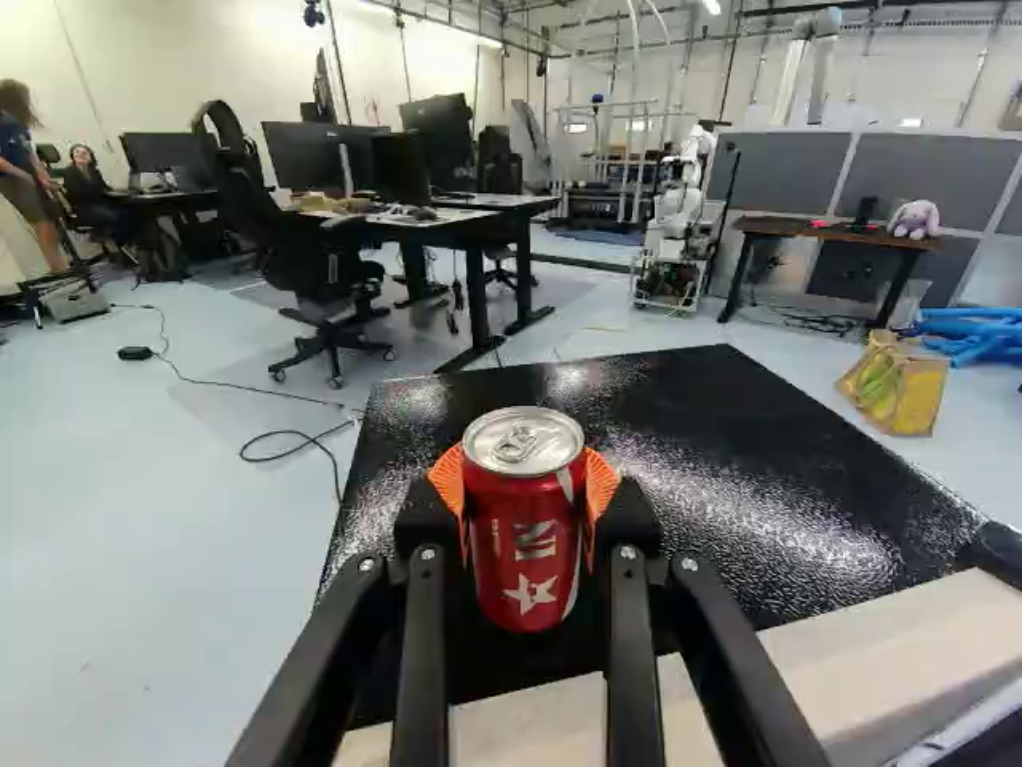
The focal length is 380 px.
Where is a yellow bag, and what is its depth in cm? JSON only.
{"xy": [898, 385], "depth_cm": 162.7}
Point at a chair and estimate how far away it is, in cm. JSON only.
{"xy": [310, 262], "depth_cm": 167.1}
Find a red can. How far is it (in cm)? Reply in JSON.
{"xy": [524, 552], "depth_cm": 17.1}
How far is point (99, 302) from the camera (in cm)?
301.4
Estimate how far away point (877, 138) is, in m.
2.320
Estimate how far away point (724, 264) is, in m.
3.083
